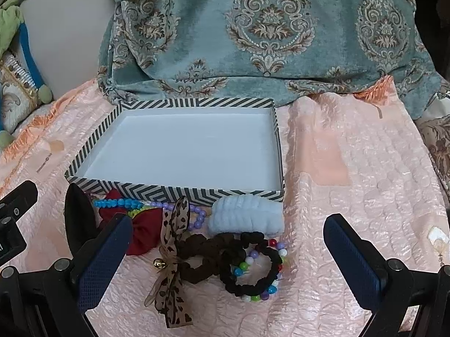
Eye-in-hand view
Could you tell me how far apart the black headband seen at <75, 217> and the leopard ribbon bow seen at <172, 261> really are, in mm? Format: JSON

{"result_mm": 143}

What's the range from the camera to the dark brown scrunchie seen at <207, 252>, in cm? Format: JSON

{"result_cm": 22.1}

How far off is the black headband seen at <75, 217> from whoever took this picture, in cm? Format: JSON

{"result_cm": 23.9}

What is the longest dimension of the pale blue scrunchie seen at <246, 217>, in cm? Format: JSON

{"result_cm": 8.1}

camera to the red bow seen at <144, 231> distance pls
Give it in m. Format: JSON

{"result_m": 0.242}

